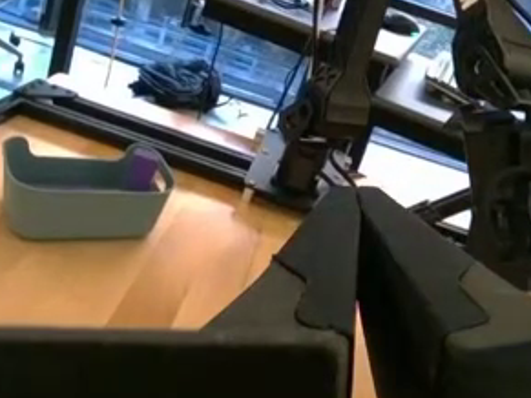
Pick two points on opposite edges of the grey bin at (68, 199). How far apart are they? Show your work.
Real span ~ 15.7 cm
Edges: (4, 188), (172, 188)
Span in the image = 172 - 4 = 168 px
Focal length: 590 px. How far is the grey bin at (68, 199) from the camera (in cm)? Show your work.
Depth = focal length * real span / span in the image = 590 * 15.7 / 168 = 55.1 cm
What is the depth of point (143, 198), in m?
0.56
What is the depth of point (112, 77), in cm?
320.7
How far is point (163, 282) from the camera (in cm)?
54.1
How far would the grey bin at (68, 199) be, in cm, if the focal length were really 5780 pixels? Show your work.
Depth = focal length * real span / span in the image = 5780 * 15.7 / 168 = 540.2 cm
